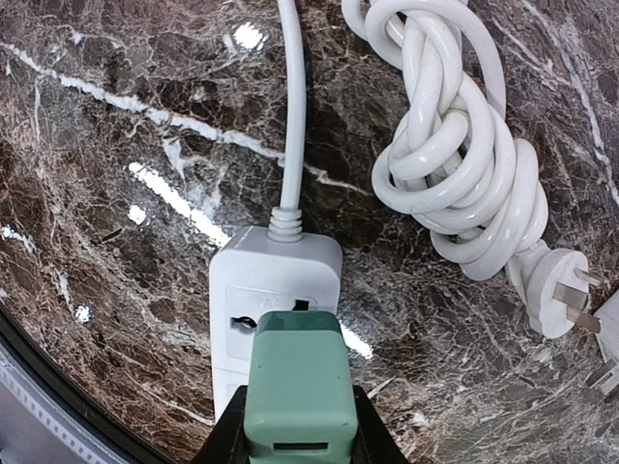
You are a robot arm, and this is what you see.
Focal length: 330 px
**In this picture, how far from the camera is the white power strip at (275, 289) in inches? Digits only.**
4.6

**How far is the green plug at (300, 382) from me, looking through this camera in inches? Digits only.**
2.9

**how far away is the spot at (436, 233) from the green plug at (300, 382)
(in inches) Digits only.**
3.0

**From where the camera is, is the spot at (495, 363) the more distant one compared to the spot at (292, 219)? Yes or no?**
Yes

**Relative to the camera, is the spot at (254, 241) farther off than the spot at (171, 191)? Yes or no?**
No

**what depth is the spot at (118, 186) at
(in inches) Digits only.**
5.9

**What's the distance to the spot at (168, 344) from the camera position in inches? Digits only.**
6.7

